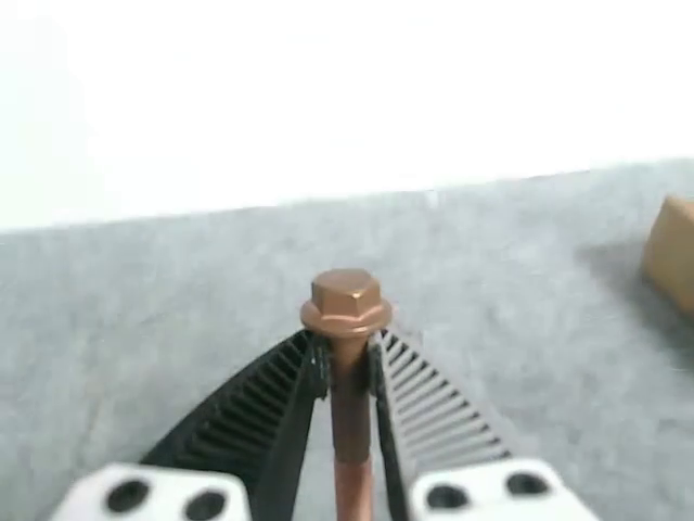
Q: What's the camera's distance to the copper bolt at (347, 306)? Give it in inches. Return JSON.
A: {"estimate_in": 4.6}
Q: How far from the camera would you say the spot at pixel (634, 253) is? Give it in inches. Return JSON.
A: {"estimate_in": 14.1}
Q: Judging from the image, how far is the spot at pixel (634, 253) from the copper bolt at (347, 306)? Give it in inches. Return JSON.
A: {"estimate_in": 12.6}
Q: The spot at pixel (615, 147) is how far from the camera? Give it in inches. Return JSON.
A: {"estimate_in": 16.7}
Q: What distance is the spot at pixel (506, 449) from the camera at? Give it in inches. Return JSON.
A: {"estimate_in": 3.3}
